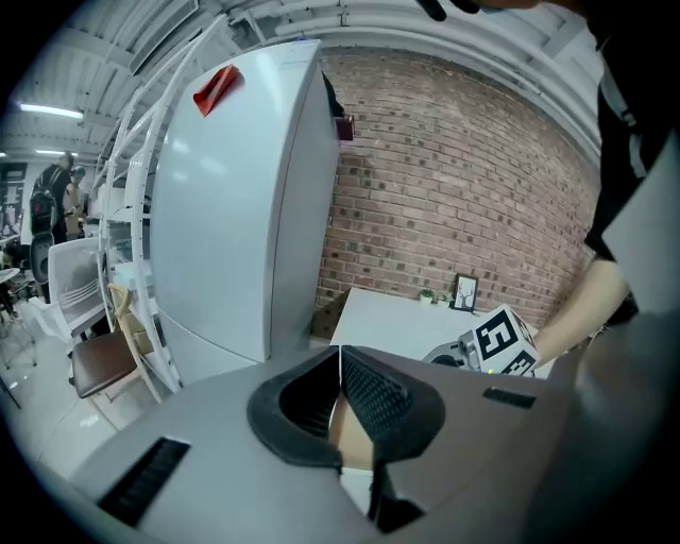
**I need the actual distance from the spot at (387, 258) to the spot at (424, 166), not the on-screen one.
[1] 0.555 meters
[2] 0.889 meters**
[1] 0.555 meters

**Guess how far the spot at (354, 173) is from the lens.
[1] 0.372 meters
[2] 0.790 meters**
[2] 0.790 meters

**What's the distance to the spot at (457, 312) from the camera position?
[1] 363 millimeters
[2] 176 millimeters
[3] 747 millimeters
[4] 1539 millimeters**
[3] 747 millimeters

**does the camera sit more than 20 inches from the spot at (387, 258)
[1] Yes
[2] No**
[1] Yes

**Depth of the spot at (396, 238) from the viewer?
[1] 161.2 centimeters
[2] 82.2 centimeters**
[2] 82.2 centimeters

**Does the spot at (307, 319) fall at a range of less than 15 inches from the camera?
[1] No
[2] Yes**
[1] No

